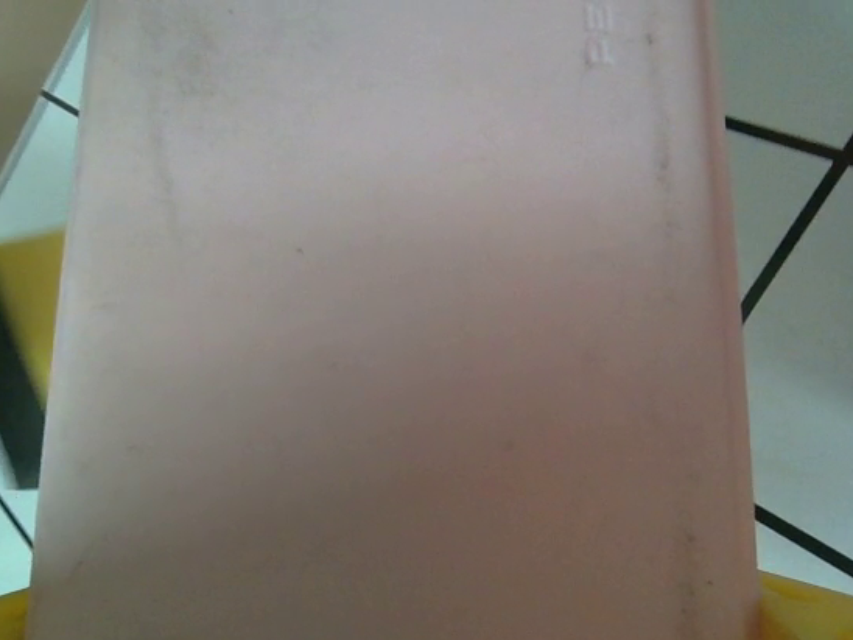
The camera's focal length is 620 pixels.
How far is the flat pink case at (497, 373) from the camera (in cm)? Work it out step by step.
Actual size ≈ 7.8 cm
Opposite edges: (52, 373), (744, 373)
Size in pixels = 744 - 52 = 692 px
Depth = focal length * actual size / size in pixels = 620 * 7.8 / 692 = 7.0 cm
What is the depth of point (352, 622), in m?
0.065
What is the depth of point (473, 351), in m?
0.068
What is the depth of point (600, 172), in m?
0.069
